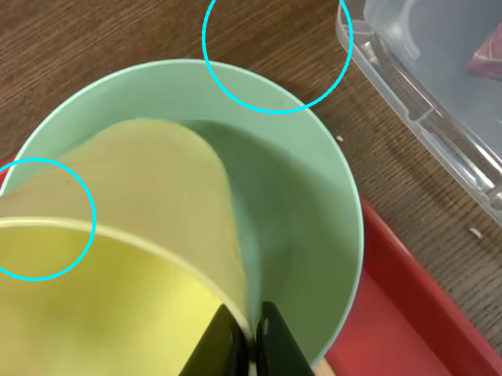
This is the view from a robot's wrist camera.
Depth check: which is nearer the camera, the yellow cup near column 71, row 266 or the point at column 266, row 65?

yellow cup near column 71, row 266

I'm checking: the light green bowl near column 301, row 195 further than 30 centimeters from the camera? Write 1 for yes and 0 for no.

0

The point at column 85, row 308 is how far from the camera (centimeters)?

12.6

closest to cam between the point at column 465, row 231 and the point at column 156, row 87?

point at column 156, row 87

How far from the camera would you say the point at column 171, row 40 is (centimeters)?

20.0

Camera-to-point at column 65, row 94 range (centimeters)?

19.3

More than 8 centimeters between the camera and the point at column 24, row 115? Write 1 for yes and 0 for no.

1

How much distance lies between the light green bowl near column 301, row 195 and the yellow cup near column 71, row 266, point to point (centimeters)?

8.7

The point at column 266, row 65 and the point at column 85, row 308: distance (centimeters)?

13.6

